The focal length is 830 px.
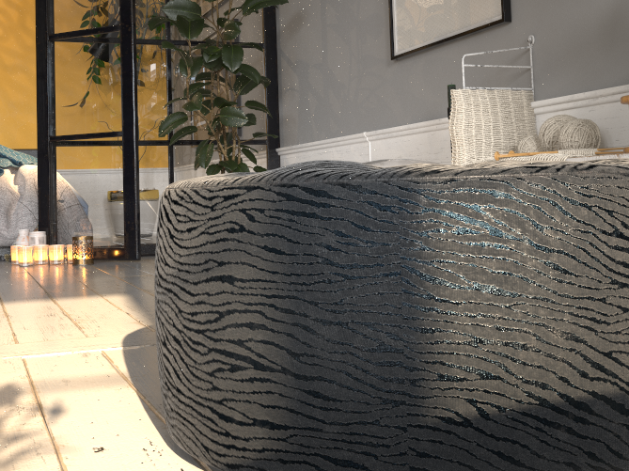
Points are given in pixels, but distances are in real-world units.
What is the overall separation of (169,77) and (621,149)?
2.89 metres

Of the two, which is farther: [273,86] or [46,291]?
[273,86]

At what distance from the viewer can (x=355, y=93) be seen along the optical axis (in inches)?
156

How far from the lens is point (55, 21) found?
4.34m

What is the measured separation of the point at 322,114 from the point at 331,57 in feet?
1.02

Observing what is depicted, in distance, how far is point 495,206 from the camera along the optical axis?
2.63ft

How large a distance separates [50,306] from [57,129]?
2.08m

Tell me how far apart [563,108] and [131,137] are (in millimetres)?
2313

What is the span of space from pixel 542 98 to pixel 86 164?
8.20 feet

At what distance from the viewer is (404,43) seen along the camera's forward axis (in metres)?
3.47

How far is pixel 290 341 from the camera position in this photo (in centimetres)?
85

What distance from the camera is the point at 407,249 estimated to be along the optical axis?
2.64 feet

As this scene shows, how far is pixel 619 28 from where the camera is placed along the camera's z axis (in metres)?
2.40

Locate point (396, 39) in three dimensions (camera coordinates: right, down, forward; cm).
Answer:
(35, -84, 353)

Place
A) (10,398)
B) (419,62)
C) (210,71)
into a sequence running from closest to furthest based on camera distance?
(10,398), (419,62), (210,71)

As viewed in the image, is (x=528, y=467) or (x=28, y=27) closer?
(x=528, y=467)

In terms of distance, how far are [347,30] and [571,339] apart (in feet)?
11.1

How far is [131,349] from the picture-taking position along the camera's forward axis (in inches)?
70.3

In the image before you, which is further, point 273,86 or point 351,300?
point 273,86

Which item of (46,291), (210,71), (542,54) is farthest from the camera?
(210,71)

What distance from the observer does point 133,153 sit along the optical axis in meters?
4.18

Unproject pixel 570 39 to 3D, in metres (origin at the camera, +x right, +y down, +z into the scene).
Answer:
(0.79, -0.61, 2.58)

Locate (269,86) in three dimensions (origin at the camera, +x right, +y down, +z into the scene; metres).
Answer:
(-0.27, -0.89, 4.90)
